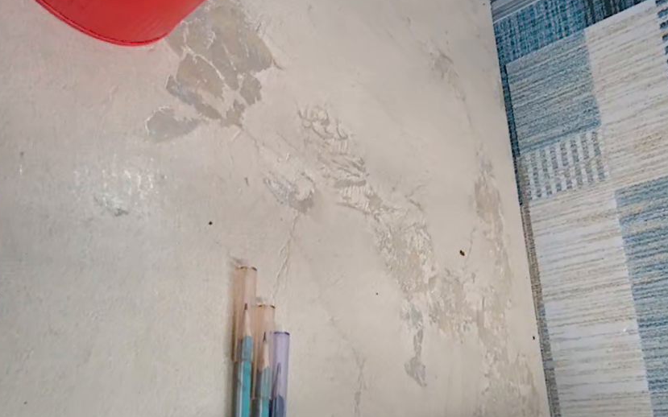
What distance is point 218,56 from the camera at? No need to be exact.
About 13 inches
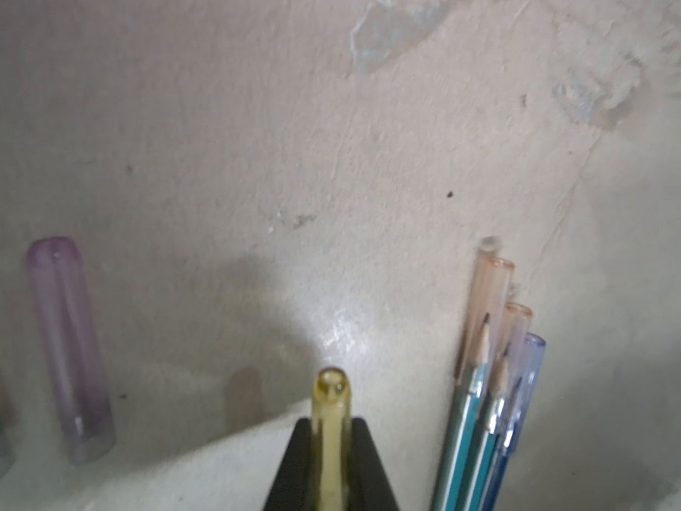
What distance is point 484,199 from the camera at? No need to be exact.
About 5 inches
